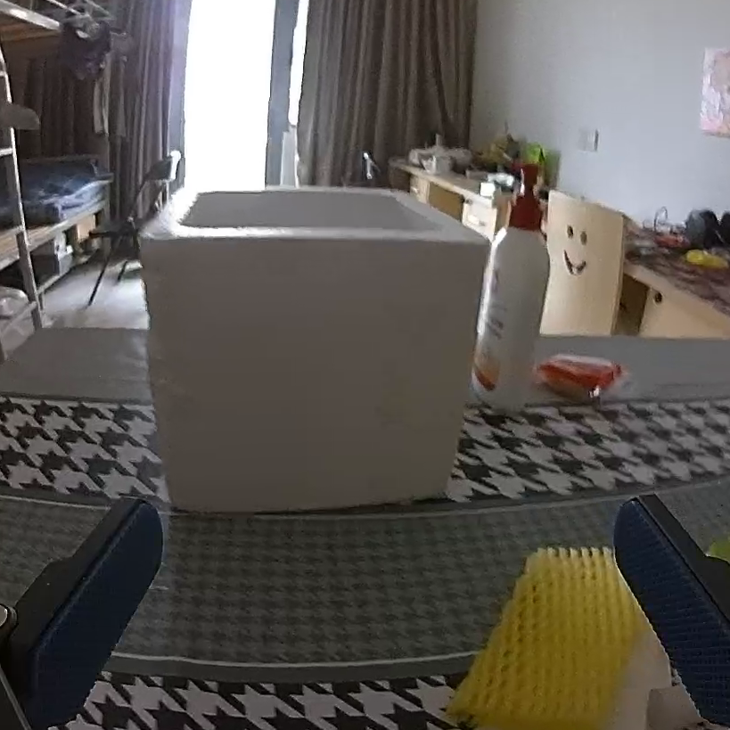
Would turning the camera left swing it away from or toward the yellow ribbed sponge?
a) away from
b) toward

a)

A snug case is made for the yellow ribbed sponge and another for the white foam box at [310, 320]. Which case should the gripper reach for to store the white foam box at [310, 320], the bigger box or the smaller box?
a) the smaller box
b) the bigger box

b)

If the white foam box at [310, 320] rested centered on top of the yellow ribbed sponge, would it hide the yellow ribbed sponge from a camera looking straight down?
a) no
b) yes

b)

